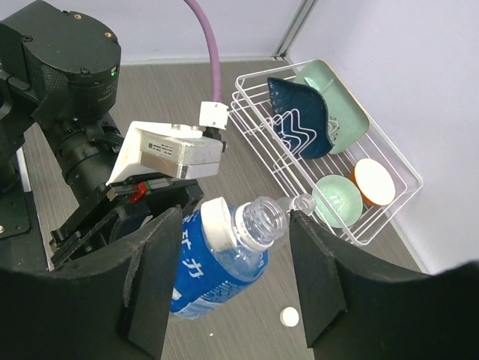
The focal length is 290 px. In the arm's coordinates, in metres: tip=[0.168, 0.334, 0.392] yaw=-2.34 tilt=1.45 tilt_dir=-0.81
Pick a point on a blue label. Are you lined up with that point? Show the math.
Blue label: at (205, 285)
Spot straight below the gripper: (222, 231)
Gap right in the picture ≈ 0.000 m
Gap up in the picture ≈ -0.023 m
Picture right, in the arm's axes = (cos(yaw), sin(yaw)) = (cos(-2.34), sin(-2.34)) = (-0.696, -0.718)
Picture up, in the arm's axes = (-sin(yaw), cos(yaw)) = (0.718, -0.696)
Move = gap right × picture right + gap up × picture up = 0.000 × (-0.696, -0.718) + (-0.023) × (0.718, -0.696) = (-0.017, 0.016) m
Goal = tip + move = (0.168, 0.334) + (-0.017, 0.016) = (0.151, 0.350) m
Distance to move = √((-0.017)² + 0.016²) = 0.023 m
Lined up (within 0.02 m)? 0.023 ≥ 0.02, so no
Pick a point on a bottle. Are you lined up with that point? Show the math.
Bottle: at (227, 241)
Spot straight below the gripper: (222, 231)
Gap right in the picture ≈ 0.005 m
Gap up in the picture ≈ -0.004 m
Picture right, in the arm's axes = (cos(yaw), sin(yaw)) = (cos(-2.34), sin(-2.34)) = (-0.696, -0.718)
Picture up, in the arm's axes = (-sin(yaw), cos(yaw)) = (0.718, -0.696)
Move = gap right × picture right + gap up × picture up = 0.005 × (-0.696, -0.718) + (-0.004) × (0.718, -0.696) = (-0.006, -0.001) m
Goal = tip + move = (0.168, 0.334) + (-0.006, -0.001) = (0.162, 0.333) m
Distance to move = √((-0.006)² + (-0.001)²) = 0.006 m
Lined up (within 0.02 m)? 0.006 < 0.02, so yes
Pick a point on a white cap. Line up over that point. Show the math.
White cap: at (290, 315)
Spot straight below the gripper: (222, 231)
Gap right in the picture ≈ 0.227 m
Gap up in the picture ≈ 0.010 m (measured parallel to the ground, though from here the point appears below the landing spot)
Picture right, in the arm's axes = (cos(yaw), sin(yaw)) = (cos(-2.34), sin(-2.34)) = (-0.696, -0.718)
Picture up, in the arm's axes = (-sin(yaw), cos(yaw)) = (0.718, -0.696)
Move = gap right × picture right + gap up × picture up = 0.227 × (-0.696, -0.718) + 0.010 × (0.718, -0.696) = (-0.151, -0.170) m
Goal = tip + move = (0.168, 0.334) + (-0.151, -0.170) = (0.017, 0.164) m
Distance to move = √((-0.151)² + (-0.170)²) = 0.227 m
Lined up before moving (within 0.02 m)? 0.227 ≥ 0.02, so no
